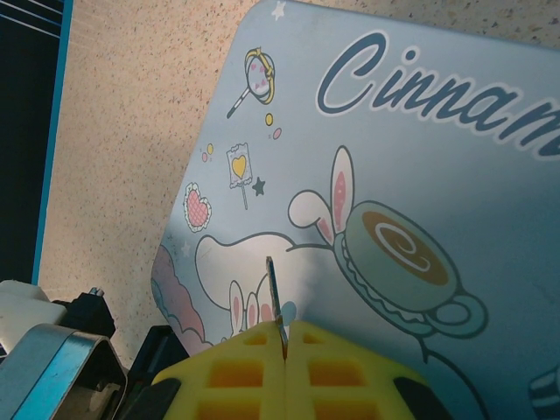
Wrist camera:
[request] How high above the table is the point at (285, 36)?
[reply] Around 7.6 cm.
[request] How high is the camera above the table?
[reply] Around 15.2 cm.
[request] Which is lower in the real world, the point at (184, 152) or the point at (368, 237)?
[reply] The point at (184, 152).
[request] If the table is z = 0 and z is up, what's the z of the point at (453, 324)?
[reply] Around 7.6 cm.
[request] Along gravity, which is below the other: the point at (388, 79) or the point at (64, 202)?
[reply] The point at (64, 202).
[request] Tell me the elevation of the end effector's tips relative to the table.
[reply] Around 8.0 cm.
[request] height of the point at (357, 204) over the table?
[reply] Around 7.5 cm.
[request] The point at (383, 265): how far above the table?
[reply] Around 7.5 cm.
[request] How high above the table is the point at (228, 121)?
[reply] Around 7.6 cm.
